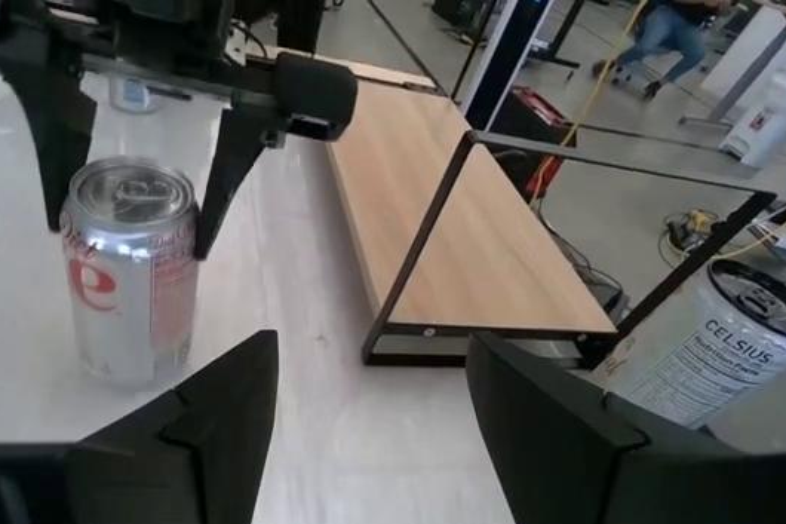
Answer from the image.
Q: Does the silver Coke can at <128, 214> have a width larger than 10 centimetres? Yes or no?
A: No.
